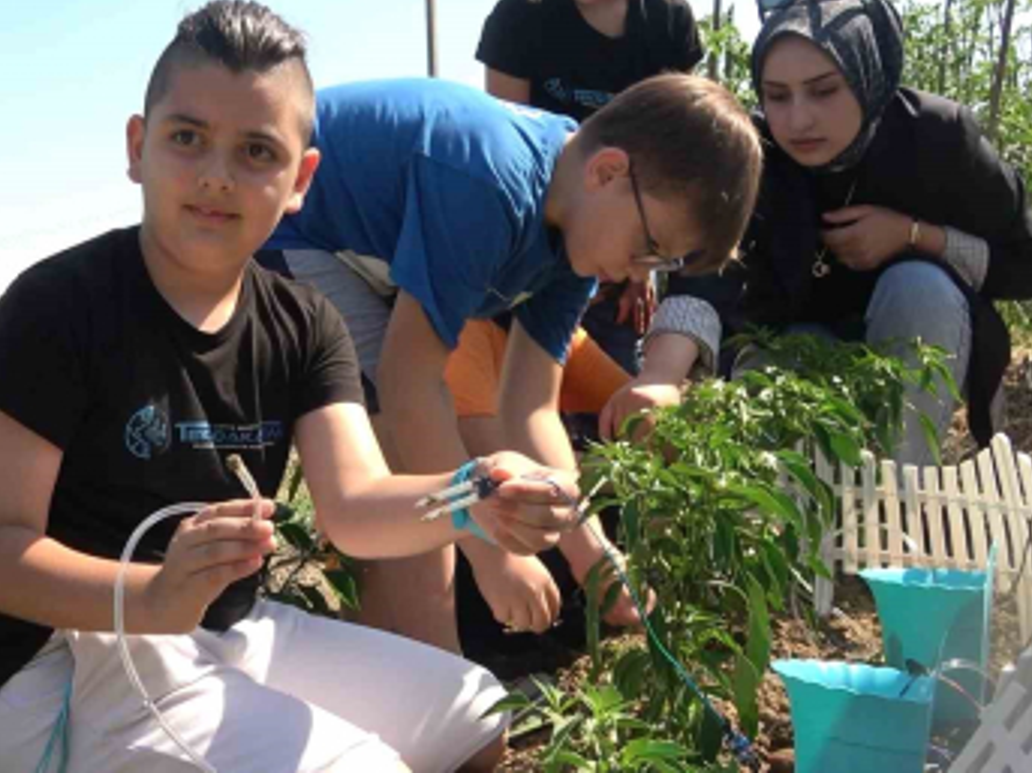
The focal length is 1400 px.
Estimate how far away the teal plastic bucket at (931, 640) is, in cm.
214.5
